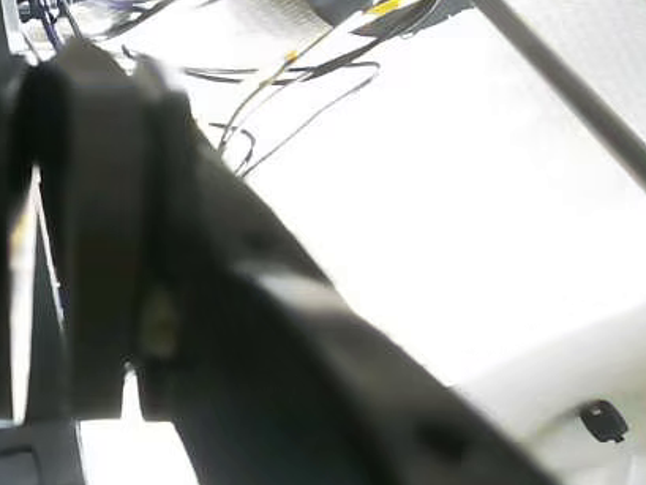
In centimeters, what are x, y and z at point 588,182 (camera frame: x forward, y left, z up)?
(127.8, -33.3, 8.5)

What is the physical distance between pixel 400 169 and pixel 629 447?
3.636ft

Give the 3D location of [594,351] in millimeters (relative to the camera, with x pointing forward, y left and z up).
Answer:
(1649, -429, -175)

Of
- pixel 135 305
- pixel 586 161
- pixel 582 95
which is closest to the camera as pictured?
pixel 135 305

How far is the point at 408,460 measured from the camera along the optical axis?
0.218 ft

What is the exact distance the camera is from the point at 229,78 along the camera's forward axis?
2.768ft

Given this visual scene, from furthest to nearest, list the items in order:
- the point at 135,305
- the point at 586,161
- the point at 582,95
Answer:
the point at 586,161, the point at 582,95, the point at 135,305

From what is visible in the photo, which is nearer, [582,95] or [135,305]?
[135,305]

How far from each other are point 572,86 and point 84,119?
1.936 feet

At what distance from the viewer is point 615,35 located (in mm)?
1057

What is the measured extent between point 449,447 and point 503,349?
1.529 metres

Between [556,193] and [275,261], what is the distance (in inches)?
48.40

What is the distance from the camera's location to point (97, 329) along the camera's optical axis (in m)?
0.096

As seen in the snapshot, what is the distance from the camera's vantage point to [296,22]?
32.35 inches

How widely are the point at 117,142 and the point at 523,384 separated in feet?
5.376

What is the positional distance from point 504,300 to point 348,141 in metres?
0.497

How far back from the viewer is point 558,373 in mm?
1677

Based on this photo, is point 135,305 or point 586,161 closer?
point 135,305

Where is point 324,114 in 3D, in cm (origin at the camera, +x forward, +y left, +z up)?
(101.2, 0.2, 14.7)

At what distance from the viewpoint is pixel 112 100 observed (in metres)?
0.094

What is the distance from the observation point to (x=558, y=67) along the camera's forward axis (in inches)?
25.84

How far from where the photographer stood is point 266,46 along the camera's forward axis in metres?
0.830
